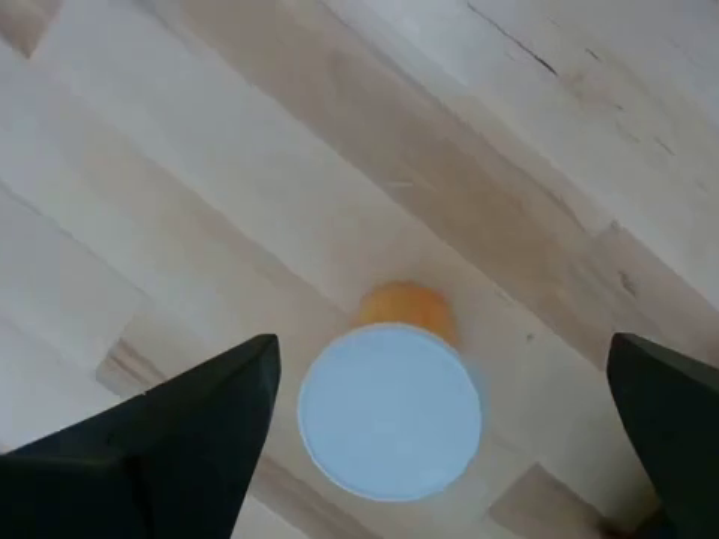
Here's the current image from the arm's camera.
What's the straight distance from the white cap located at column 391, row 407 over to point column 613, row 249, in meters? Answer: Estimated: 0.100m.
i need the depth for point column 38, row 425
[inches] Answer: Point column 38, row 425 sits about 8.3in away.
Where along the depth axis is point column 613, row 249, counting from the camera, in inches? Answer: Its depth is about 6.2in.
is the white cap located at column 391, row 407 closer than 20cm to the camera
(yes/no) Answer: yes
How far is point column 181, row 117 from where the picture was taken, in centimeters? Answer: Looks like 17.3cm.
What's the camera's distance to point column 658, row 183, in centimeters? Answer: About 15.2cm from the camera.
